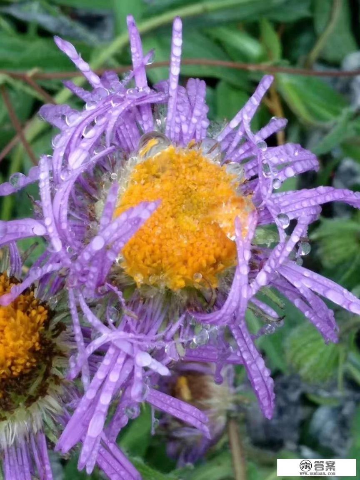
4 centimeters wide hole, the yellow disc floret @ 182,219 pass or not
Answer yes or no.
Yes
What's nearer the camera in this picture, the wilted flower @ 204,400 or the yellow disc floret @ 182,219?
The yellow disc floret
Edge to edge, how wide is the wilted flower @ 204,400?
1.0 centimeters
